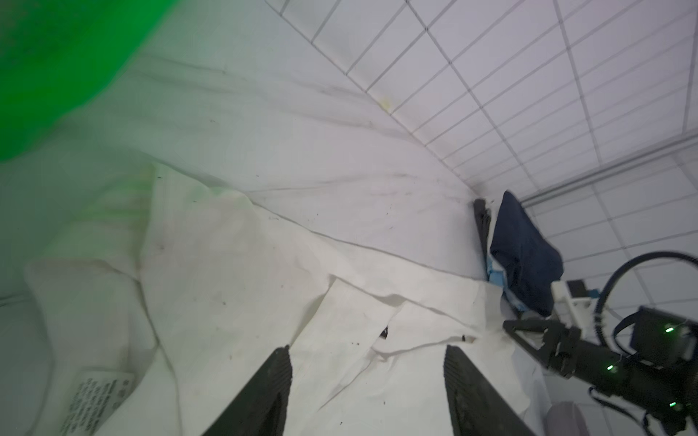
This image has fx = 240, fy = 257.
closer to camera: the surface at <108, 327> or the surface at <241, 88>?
The surface at <108, 327>

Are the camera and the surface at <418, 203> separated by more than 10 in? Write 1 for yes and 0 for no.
1

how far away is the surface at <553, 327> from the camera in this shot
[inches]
Roughly 14.9 in

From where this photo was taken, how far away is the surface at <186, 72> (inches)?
Roughly 8.8 in

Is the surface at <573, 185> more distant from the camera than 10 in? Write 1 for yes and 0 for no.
1

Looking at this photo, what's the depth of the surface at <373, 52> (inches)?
Roughly 17.3 in

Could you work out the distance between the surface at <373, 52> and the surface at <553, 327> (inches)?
Roughly 20.4 in

